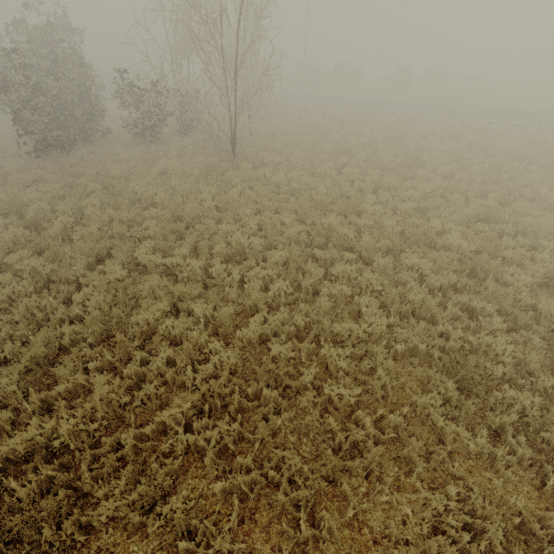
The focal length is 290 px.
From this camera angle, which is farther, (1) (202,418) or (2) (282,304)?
(2) (282,304)

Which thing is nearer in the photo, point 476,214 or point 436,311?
point 436,311

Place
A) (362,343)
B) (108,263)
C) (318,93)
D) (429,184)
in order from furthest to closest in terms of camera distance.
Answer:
(318,93) → (429,184) → (108,263) → (362,343)

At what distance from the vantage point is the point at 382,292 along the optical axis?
6.76 metres

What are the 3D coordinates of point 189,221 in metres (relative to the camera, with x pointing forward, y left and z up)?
(9.67, 2.91, 1.85)

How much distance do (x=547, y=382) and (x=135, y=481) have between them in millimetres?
6390

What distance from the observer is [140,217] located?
391 inches

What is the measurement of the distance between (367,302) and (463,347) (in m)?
1.94

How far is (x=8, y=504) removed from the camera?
3.67m

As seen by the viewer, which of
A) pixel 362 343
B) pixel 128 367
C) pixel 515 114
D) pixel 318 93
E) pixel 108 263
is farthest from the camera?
pixel 318 93

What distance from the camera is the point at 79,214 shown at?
10.4 metres

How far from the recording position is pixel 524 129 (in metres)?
17.3

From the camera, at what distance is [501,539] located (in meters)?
3.21

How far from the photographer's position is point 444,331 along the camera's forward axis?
5596 mm

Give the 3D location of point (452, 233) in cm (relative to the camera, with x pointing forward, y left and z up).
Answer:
(829, -496, 125)

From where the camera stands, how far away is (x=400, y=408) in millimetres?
4794

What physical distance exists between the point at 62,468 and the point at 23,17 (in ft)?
90.1

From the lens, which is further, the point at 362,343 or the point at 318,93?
the point at 318,93

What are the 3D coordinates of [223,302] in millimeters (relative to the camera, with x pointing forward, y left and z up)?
(6764, 1230, -589)

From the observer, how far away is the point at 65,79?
16114 millimetres

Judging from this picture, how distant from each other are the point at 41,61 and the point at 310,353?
77.9ft

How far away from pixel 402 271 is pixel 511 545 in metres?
4.82
